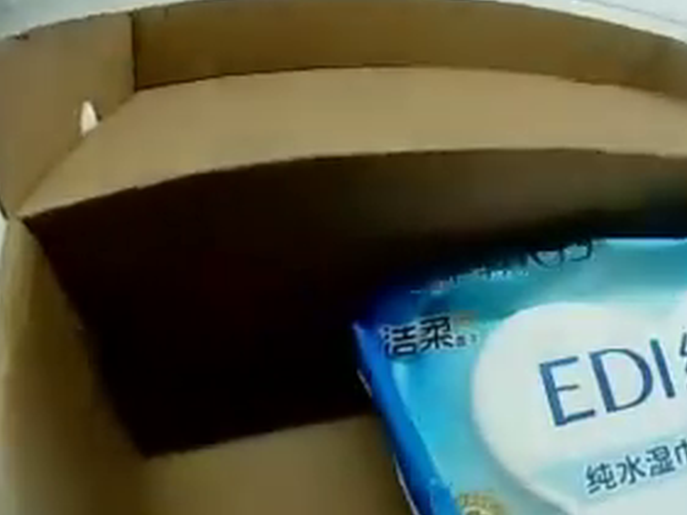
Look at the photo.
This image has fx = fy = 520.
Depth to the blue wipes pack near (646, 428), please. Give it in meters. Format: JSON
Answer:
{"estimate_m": 0.104}
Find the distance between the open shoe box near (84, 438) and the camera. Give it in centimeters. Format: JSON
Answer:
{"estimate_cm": 10.2}
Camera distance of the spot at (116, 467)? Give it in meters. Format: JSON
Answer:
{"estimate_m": 0.118}
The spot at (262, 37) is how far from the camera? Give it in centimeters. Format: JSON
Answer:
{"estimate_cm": 22.3}
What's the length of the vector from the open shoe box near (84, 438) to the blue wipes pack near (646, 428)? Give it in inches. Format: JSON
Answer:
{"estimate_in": 5.3}
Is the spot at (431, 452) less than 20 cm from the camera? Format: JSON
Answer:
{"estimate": true}
